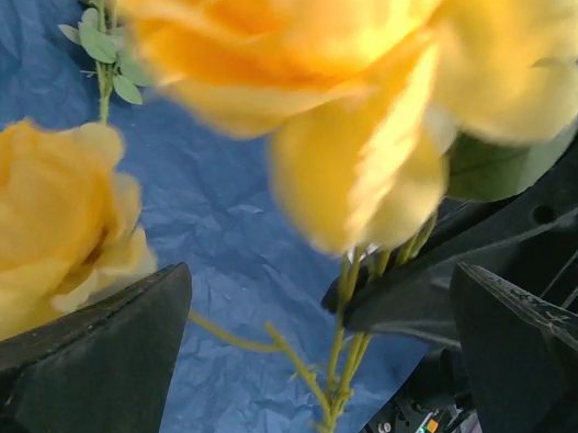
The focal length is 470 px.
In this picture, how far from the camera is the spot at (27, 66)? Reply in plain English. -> Estimated at 442 mm.
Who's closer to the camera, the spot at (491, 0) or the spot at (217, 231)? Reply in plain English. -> The spot at (491, 0) is nearer the lens.
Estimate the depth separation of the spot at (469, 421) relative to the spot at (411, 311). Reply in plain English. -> Around 420 mm, I think.
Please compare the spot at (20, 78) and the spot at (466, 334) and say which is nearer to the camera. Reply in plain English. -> The spot at (466, 334) is nearer.
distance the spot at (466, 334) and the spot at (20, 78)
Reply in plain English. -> Somewhere around 445 mm.
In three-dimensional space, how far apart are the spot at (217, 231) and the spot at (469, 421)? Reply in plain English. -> Best guess: 406 mm.
